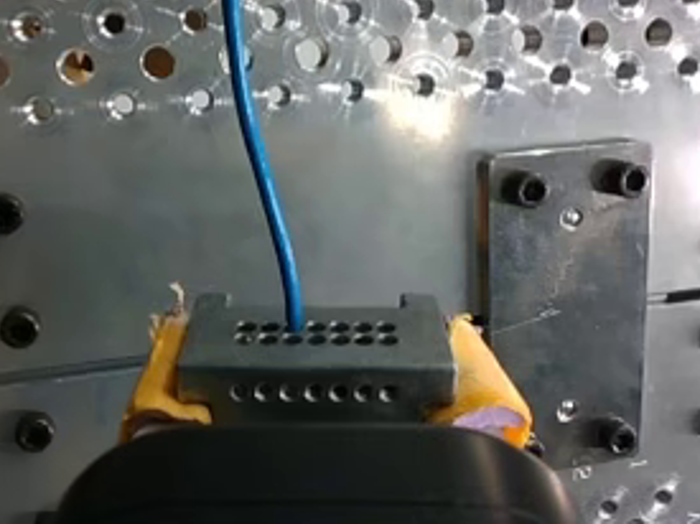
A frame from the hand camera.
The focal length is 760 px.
1. the bolted metal plate located at (563, 227) how wide
(in metres) Format: JSON
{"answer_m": 0.050}
2. How long is the bolted metal plate located at (563, 227) at its longest point (metres)? Format: JSON
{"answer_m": 0.099}
3. what depth is the bolted metal plate located at (563, 227) at
(in metres) Format: JSON
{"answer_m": 0.220}
